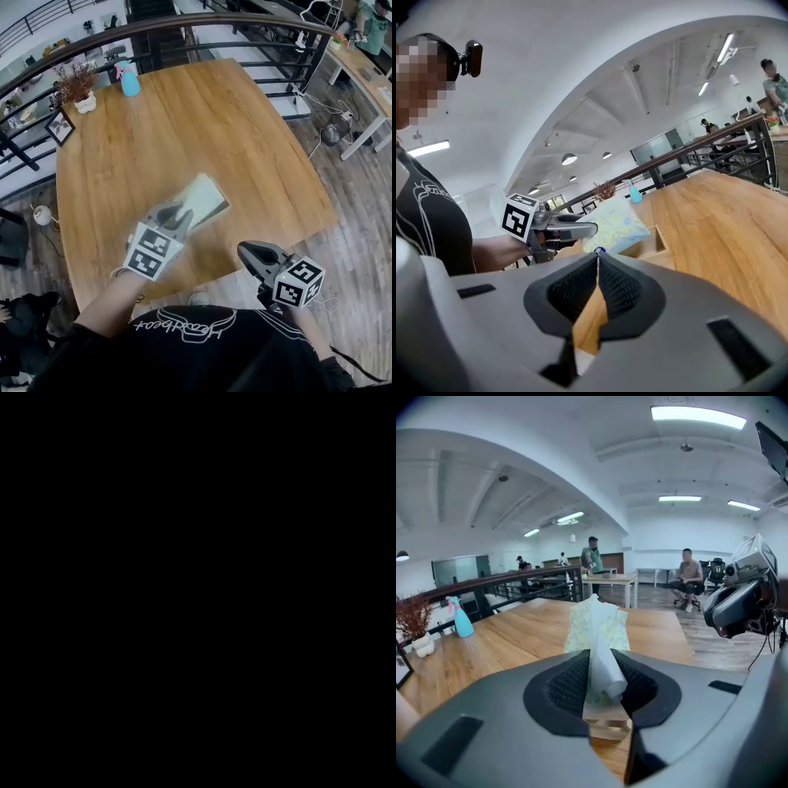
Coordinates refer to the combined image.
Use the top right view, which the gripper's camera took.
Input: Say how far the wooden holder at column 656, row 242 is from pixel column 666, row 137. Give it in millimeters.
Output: roughly 7995 millimeters
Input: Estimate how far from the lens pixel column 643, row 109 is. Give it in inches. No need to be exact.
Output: 196 inches.
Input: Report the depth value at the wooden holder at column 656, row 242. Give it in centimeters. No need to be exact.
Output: Roughly 29 centimeters from the viewpoint.
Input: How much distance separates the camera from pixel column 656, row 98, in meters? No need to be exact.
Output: Pixel column 656, row 98 sits about 4.05 meters away.
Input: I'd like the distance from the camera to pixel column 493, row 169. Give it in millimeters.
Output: Roughly 2783 millimeters from the viewpoint.
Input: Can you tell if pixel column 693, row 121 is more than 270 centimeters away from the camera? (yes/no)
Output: yes
